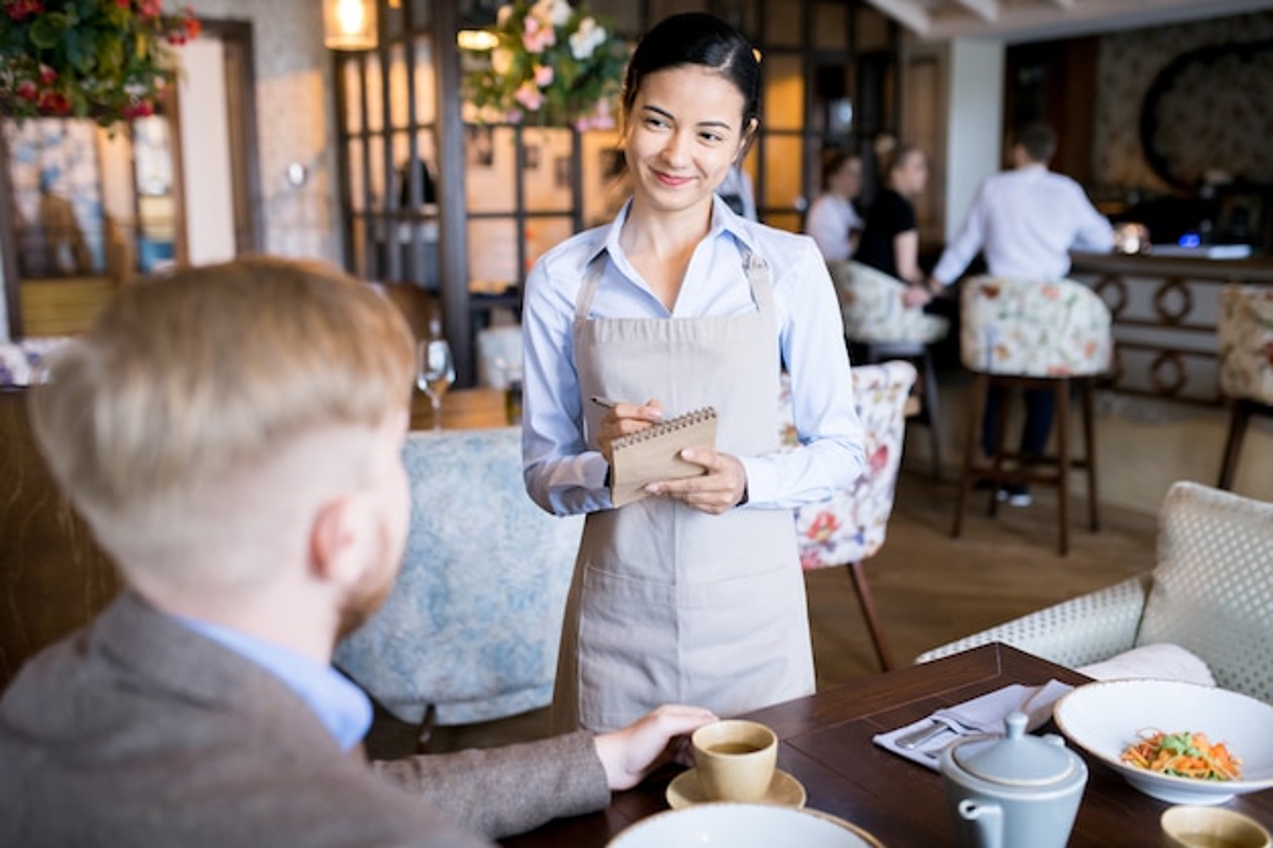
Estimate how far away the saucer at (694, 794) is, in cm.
115.5
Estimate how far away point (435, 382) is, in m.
3.184
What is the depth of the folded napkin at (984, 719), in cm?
135.4
